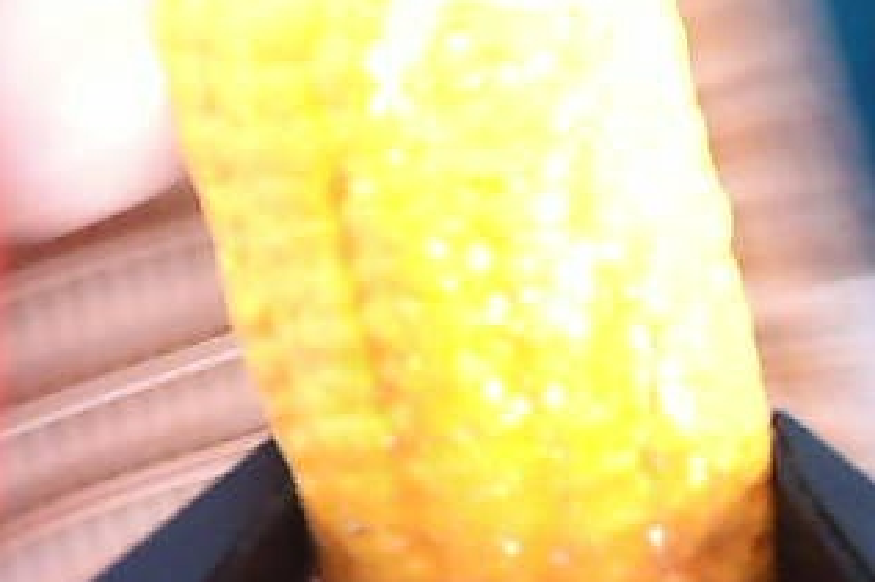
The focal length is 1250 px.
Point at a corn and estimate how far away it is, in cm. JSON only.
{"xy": [448, 147], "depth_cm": 9.5}
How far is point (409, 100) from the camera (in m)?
0.09
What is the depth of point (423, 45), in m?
0.10
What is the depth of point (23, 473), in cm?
23.1
